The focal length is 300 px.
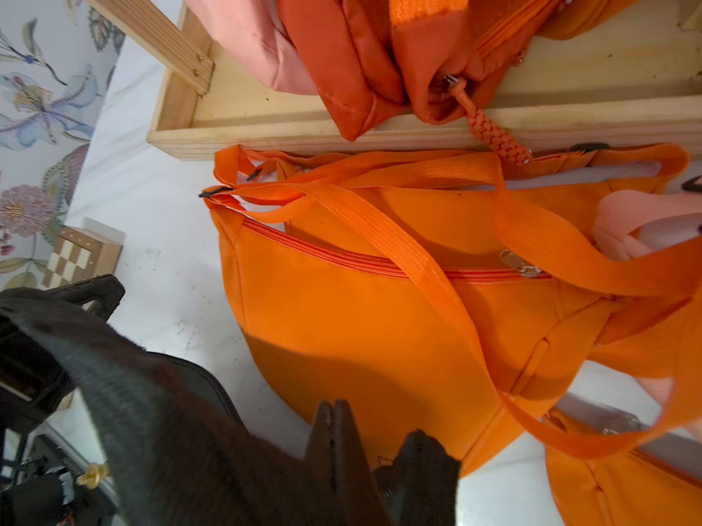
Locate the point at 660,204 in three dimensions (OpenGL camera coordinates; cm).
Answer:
(18.2, 3.3, -18.6)

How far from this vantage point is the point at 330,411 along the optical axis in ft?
0.294

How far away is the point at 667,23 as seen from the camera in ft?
0.795

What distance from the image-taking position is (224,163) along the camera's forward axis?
0.308 meters

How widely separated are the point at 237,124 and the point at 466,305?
35.6 centimetres

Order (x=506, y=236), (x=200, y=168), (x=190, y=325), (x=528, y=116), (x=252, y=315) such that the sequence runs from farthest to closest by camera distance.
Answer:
1. (x=200, y=168)
2. (x=190, y=325)
3. (x=252, y=315)
4. (x=528, y=116)
5. (x=506, y=236)

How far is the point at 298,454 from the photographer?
0.296 m

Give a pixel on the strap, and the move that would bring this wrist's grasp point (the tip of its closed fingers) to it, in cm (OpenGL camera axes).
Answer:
[440,285], offset (6.9, 3.3, -12.0)

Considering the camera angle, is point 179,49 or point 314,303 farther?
point 179,49

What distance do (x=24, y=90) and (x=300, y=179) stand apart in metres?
0.604

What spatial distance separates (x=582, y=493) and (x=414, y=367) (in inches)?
4.89

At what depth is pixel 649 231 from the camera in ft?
0.578

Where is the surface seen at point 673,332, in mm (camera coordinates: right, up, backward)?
(154, -31, -154)

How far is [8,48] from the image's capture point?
439 millimetres

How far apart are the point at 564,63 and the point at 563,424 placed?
0.271 metres

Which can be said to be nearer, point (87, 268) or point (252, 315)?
point (252, 315)

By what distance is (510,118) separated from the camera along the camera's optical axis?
0.224 meters

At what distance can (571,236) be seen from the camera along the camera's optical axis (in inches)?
6.20
